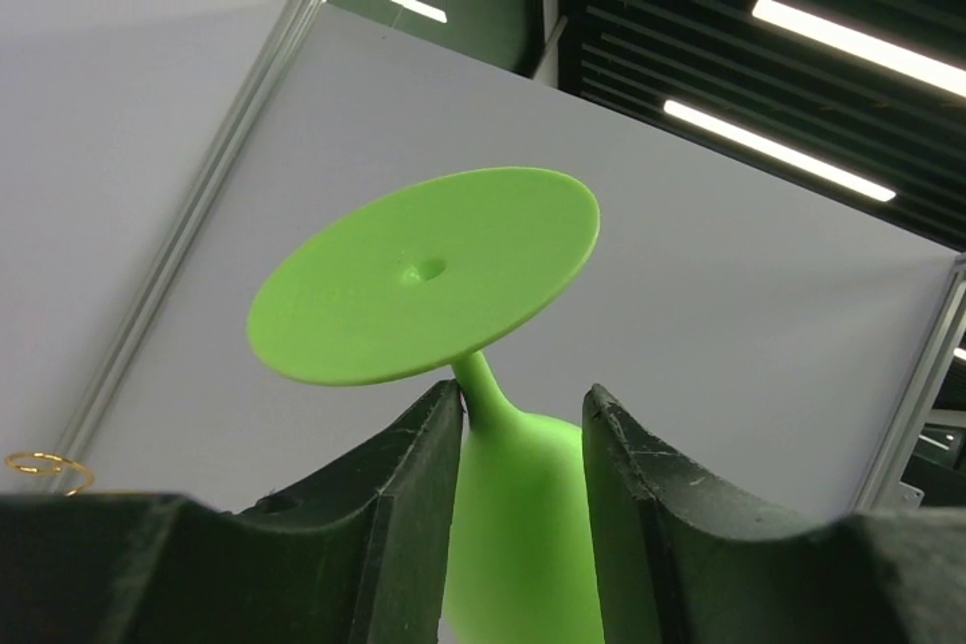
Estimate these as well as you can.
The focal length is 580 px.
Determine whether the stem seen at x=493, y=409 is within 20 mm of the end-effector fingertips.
Yes.

